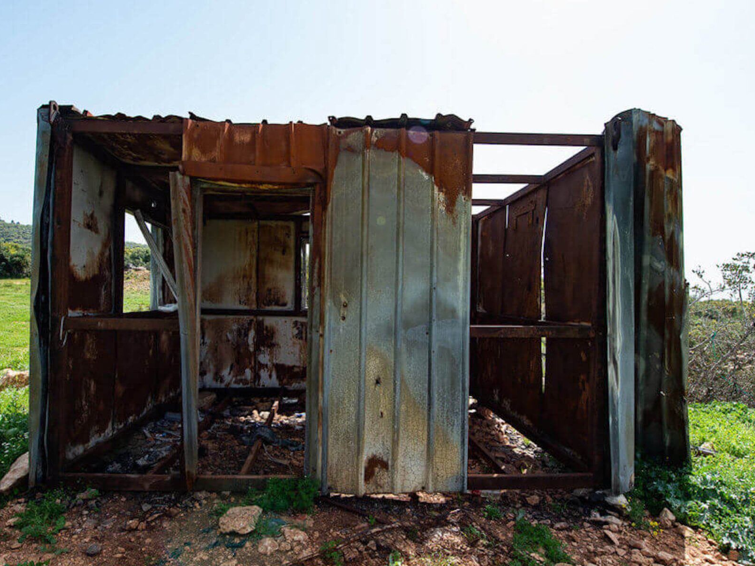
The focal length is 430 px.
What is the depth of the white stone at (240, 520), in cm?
298.0
